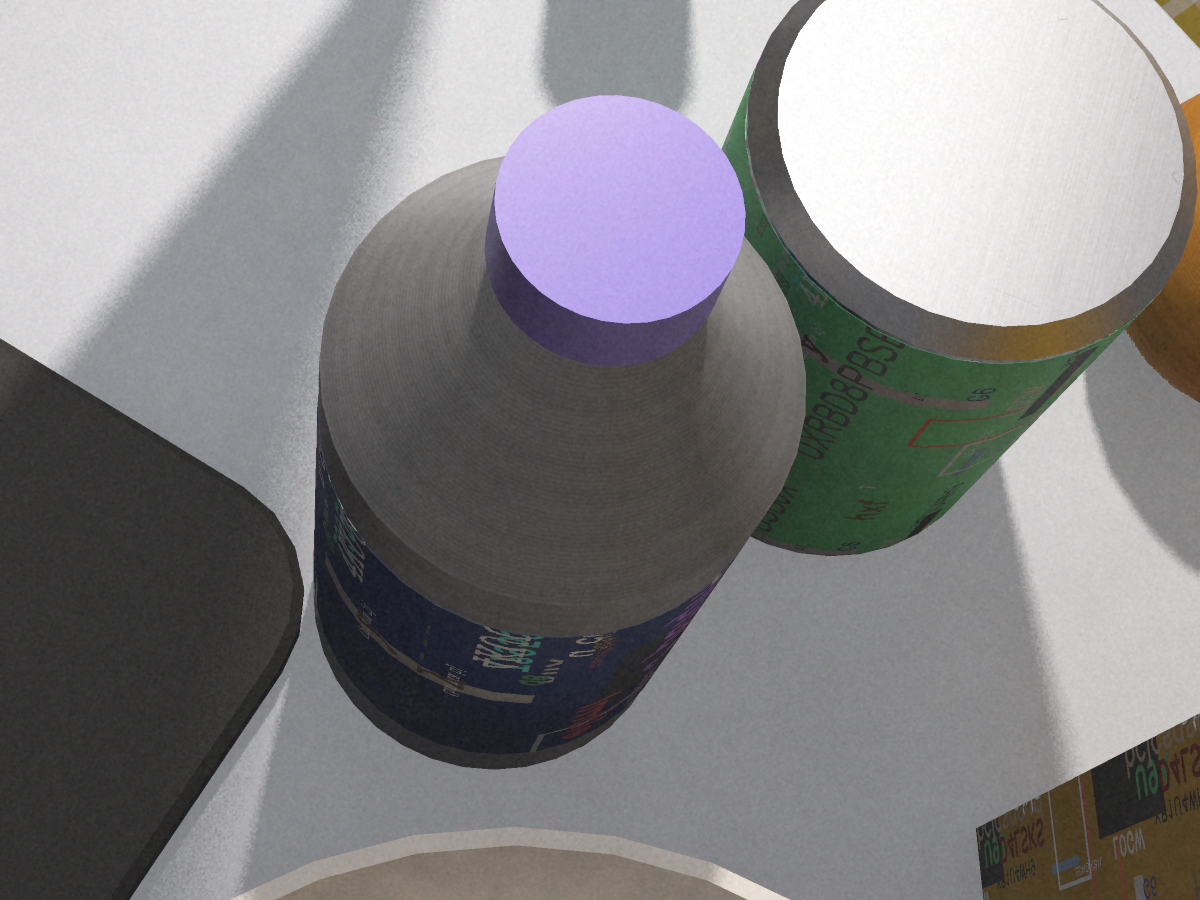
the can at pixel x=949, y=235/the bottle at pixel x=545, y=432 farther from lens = the can
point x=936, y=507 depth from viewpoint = 38.0 cm
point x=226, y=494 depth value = 37.7 cm
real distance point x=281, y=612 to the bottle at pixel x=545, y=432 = 13.4 cm
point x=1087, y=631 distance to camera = 40.3 cm
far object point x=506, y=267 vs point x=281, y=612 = point x=281, y=612
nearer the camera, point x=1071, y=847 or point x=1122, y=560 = point x=1071, y=847
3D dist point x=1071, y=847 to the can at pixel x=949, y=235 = 10.9 cm
